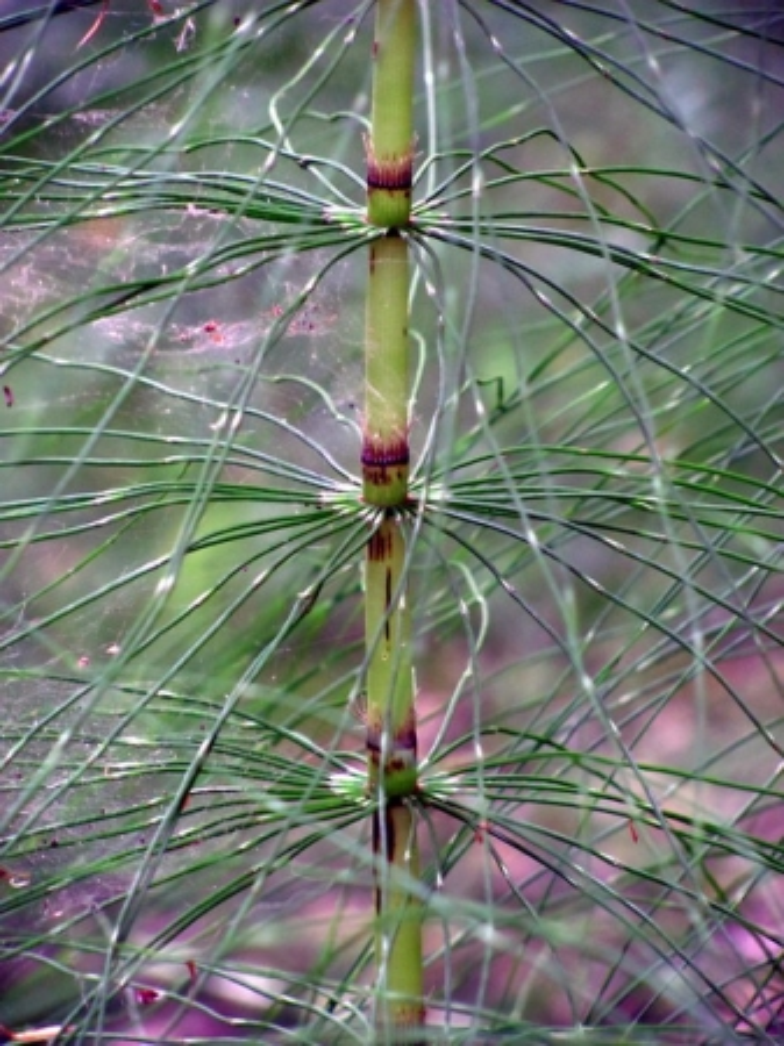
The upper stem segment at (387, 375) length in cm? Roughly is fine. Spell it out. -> Four centimetres.
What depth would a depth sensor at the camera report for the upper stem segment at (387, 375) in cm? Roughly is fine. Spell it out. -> Thirty-four centimetres.
